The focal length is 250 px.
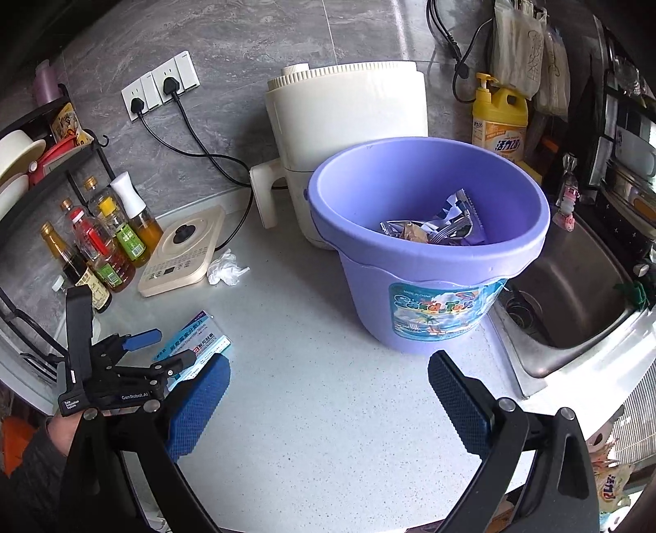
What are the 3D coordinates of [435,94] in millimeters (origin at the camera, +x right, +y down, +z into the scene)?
(220, -383, 377)

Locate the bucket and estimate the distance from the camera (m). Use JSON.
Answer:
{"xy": [431, 254], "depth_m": 0.116}

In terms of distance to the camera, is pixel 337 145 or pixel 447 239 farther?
pixel 337 145

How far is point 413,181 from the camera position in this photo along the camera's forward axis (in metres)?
0.256

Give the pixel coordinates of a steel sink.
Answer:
(574, 287)

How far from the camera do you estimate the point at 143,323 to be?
35.1 centimetres

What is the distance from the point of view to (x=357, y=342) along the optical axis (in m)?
0.271

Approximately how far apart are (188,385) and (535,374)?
0.994ft

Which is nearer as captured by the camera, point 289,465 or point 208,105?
point 289,465

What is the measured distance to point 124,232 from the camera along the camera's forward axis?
1.359ft

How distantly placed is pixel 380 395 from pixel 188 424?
0.657 ft

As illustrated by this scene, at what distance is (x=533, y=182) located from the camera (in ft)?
0.477

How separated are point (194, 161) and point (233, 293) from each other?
32.2cm

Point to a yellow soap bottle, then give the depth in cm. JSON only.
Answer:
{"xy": [500, 119], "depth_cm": 33.6}

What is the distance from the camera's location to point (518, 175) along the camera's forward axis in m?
0.161

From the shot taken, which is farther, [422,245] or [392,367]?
[392,367]

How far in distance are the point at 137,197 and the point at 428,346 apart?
607 millimetres

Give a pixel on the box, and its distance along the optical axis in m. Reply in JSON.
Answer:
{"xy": [197, 336], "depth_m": 0.284}

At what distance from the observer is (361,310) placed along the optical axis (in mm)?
242

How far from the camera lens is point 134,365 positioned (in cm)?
29.3

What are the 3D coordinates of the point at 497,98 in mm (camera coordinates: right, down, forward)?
(341, -367, 314)
